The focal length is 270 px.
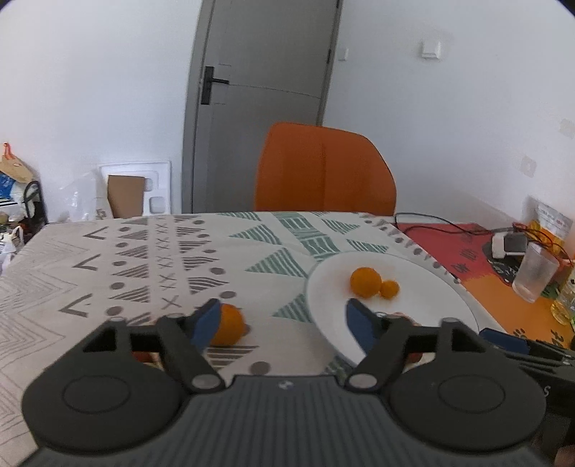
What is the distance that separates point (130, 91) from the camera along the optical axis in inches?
45.21

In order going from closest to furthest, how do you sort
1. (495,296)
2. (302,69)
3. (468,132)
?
1. (495,296)
2. (468,132)
3. (302,69)

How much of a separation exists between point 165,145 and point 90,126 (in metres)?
0.50

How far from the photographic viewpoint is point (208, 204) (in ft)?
5.43

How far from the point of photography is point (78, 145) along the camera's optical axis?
115.1 cm

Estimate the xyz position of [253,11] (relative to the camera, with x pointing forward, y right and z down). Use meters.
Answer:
(1.136, -0.190, -1.350)

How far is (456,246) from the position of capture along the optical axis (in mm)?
525

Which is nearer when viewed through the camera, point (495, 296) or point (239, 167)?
point (495, 296)

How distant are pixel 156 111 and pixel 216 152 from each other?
17.94 inches

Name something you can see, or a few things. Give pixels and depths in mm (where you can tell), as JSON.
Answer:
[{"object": "grey door", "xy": [259, 101], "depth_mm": 1458}, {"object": "orange chair", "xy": [323, 172], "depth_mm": 794}, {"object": "clear glass", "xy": [534, 275]}]

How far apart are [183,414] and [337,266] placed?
0.28m

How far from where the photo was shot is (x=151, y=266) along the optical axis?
11.92 inches

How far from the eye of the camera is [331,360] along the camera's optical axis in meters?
0.23

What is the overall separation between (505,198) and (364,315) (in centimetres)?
86.7

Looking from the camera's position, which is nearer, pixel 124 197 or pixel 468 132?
pixel 468 132

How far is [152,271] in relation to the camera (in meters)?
0.30

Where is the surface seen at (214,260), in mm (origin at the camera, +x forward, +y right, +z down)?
(337, -92, 26)

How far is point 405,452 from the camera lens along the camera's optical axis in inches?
1.38
